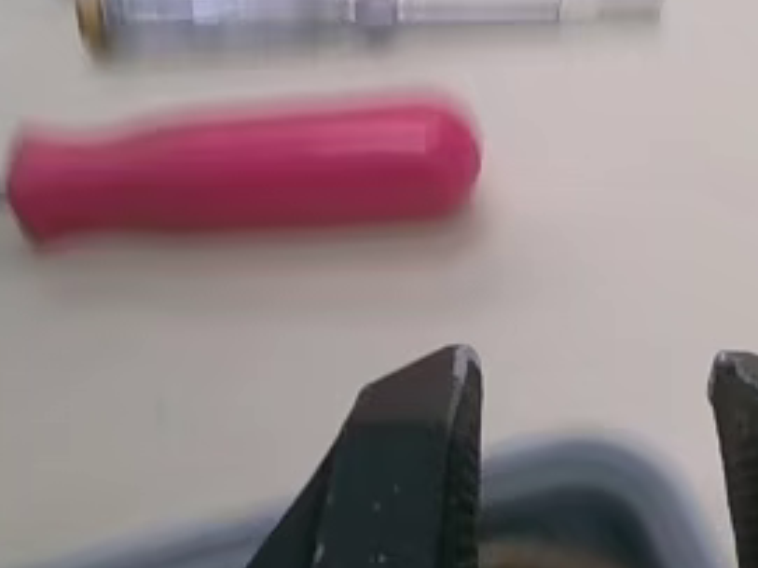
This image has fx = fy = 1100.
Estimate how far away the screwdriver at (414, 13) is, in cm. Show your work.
Real span ≈ 13.7 cm
Edge pixels: (79, 17), (658, 11)
Span in the image = √((658 - 79)² + (17 - 11)²) = 579 px
Depth = focal length · real span / span in the image = 1100 · 13.7 / 579 = 26.0 cm
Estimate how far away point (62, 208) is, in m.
0.200
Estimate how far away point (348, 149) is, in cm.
19.6
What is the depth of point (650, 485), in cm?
15.5
